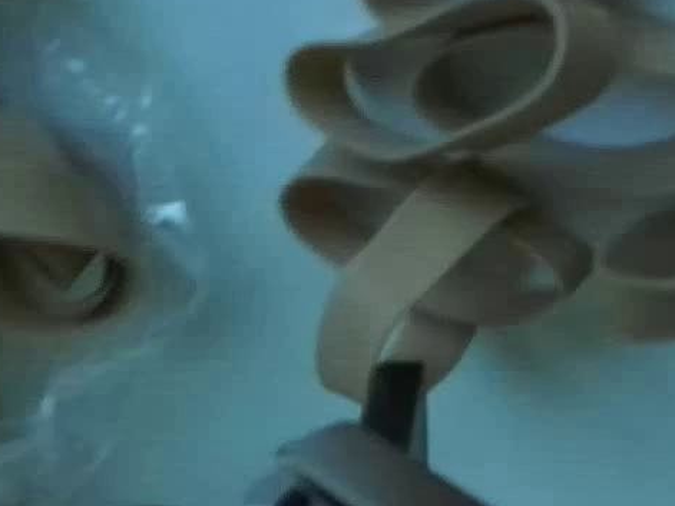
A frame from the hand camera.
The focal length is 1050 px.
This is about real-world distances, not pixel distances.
What's the as-the-crow-flies distance from point x=622, y=189 to point x=112, y=76? Roughly is fine. Tell me briefly.
Best guess: 10 centimetres.
What's the as-the-crow-flies distance from point x=318, y=304 to point x=578, y=69? Roughly is fine. Tell me briefly.
Best guess: 9 centimetres.
What's the as-the-crow-flies distance from point x=604, y=56 to point x=543, y=108? Roughly is fine. Tell me briefly.
Best guess: 1 centimetre.
Report the depth value at point x=604, y=56. Roughly is fine. Tell me briefly.
13 centimetres.
